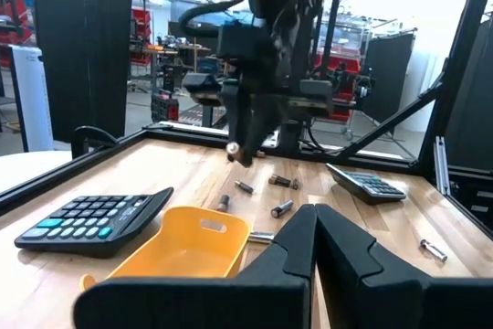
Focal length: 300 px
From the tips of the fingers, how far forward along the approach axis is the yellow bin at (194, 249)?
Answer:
0.208 m
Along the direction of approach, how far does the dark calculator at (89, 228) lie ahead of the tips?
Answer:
0.197 m
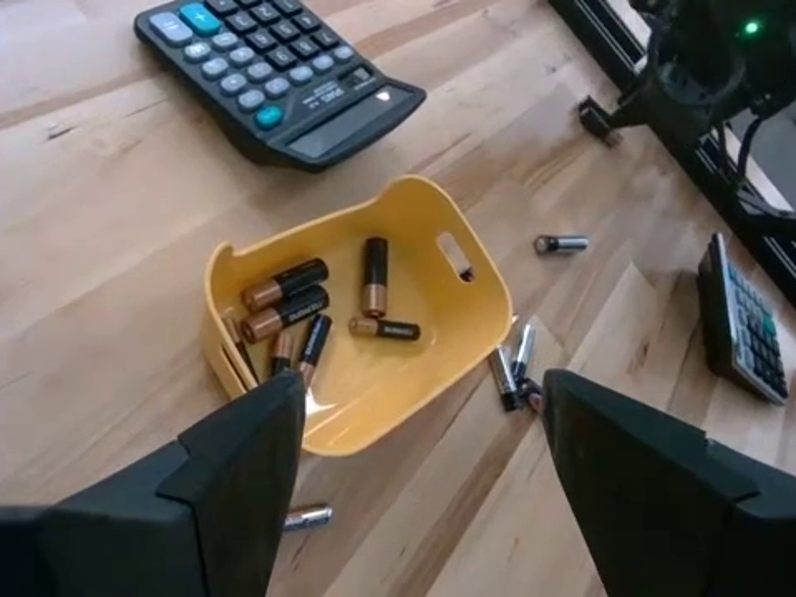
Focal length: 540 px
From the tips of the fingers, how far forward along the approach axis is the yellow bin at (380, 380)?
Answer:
0.178 m
